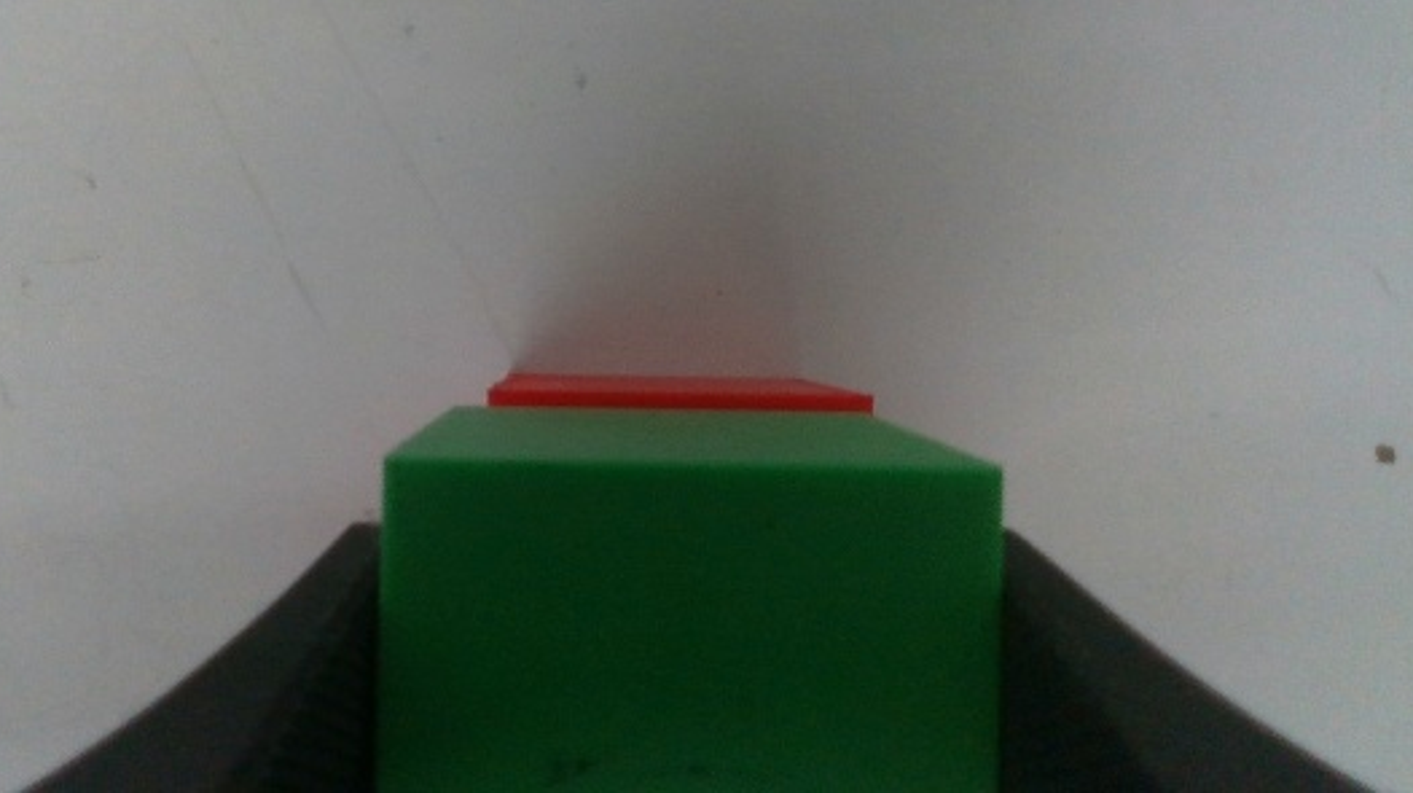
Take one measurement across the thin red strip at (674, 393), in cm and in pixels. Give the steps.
True span ≈ 6.1 cm
Opposite edges: (490, 389), (871, 398)
Apparent span = √((871 − 490)² + (398 − 389)²) = 381 px
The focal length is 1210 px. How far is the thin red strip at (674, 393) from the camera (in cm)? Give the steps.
Distance from the camera = focal length × true span ÷ apparent span = 1210 × 6.1 ÷ 381 = 19.4 cm
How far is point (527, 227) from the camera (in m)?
0.20
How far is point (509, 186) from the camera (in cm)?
19.7
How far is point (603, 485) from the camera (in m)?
0.10
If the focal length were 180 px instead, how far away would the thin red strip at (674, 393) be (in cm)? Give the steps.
Distance from the camera = focal length × true span ÷ apparent span = 180 × 6.1 ÷ 381 = 2.9 cm
